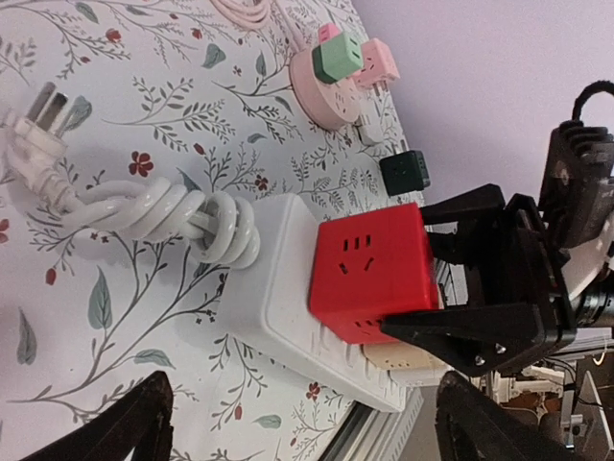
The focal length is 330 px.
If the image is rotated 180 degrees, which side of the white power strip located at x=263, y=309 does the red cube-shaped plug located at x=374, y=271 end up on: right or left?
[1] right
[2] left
2
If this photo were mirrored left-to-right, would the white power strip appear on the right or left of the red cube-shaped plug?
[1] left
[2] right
2
